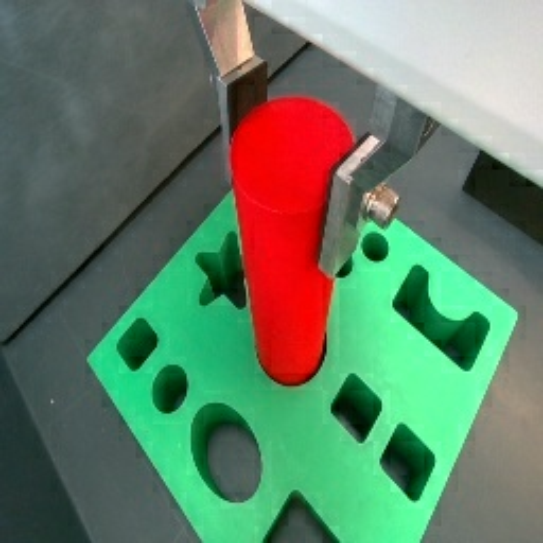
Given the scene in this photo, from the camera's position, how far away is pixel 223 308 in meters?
0.257

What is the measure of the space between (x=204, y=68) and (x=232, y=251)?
0.627ft

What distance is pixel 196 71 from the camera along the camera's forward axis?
0.382 metres

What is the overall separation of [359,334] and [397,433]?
0.057m

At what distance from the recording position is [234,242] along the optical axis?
11.64 inches

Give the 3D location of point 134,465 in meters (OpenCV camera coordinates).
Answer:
(-0.105, 0.116, 0.265)

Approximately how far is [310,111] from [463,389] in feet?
0.584

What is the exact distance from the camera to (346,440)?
214 mm

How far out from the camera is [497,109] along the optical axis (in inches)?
2.37

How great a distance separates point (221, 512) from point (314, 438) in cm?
6.8

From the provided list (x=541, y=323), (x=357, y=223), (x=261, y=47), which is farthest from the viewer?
(x=261, y=47)

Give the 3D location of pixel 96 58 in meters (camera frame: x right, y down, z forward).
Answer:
(-0.169, -0.162, 0.329)

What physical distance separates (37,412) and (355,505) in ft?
0.885

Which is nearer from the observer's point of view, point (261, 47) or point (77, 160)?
point (77, 160)

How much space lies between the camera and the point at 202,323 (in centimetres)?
25.4

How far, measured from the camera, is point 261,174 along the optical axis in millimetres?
126

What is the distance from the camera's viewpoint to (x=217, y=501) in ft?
0.676

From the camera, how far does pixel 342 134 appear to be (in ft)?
0.434

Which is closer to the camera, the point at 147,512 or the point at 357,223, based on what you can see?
the point at 357,223

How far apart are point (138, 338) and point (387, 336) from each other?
19.3 centimetres

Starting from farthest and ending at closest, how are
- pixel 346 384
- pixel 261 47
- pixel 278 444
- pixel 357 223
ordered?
pixel 261 47 > pixel 346 384 > pixel 278 444 > pixel 357 223

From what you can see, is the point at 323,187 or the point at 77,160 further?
the point at 77,160

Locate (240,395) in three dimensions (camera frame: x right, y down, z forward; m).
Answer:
(-0.017, 0.063, 0.231)
